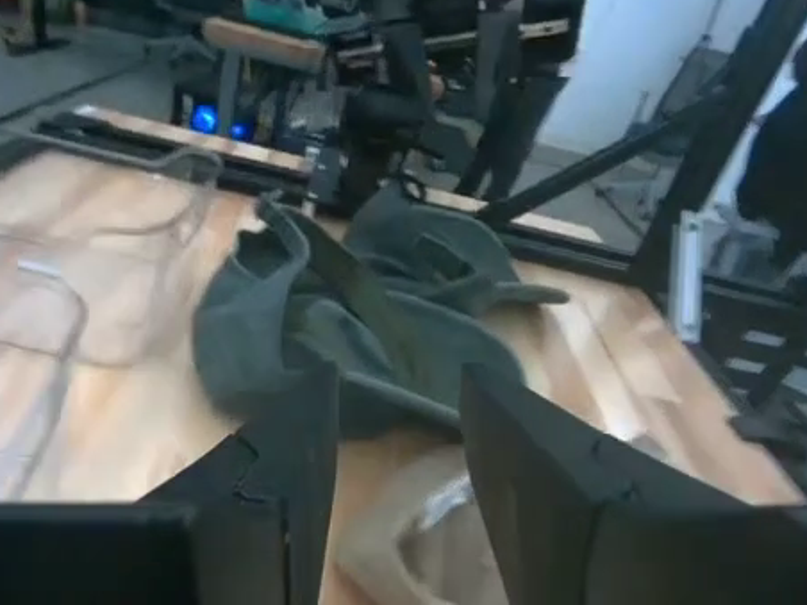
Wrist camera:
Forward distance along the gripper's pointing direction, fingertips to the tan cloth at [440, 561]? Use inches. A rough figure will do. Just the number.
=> 5
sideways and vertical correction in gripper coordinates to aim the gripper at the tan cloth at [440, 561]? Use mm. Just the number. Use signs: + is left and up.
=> -33, -165
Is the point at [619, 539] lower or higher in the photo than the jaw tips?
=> lower
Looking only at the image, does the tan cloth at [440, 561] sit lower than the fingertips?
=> yes
